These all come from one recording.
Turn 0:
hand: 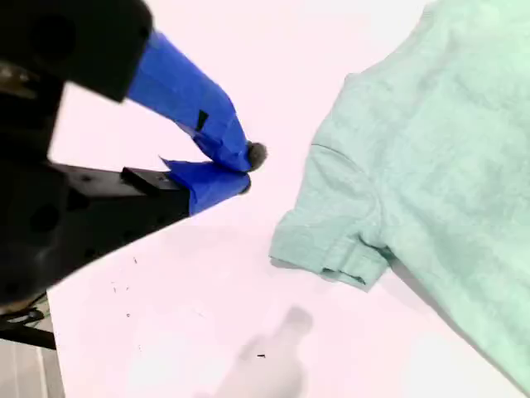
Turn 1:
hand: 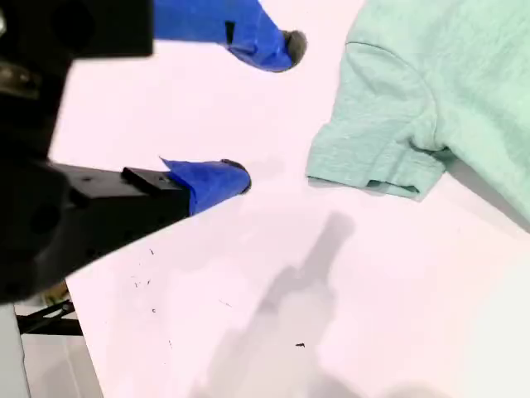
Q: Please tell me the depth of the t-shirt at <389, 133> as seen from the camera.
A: Looks like 0.168m.
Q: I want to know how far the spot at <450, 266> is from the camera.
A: About 0.142m from the camera.
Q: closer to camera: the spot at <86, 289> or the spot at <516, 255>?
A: The spot at <516, 255> is closest.
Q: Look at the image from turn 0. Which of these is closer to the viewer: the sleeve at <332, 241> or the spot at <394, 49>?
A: The sleeve at <332, 241>.
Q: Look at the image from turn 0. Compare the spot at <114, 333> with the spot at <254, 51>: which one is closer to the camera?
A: The spot at <114, 333> is closer to the camera.
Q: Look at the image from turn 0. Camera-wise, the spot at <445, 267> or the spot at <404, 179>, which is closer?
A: It's the spot at <445, 267>.
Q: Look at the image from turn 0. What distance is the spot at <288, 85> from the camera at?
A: Close to 0.289m.
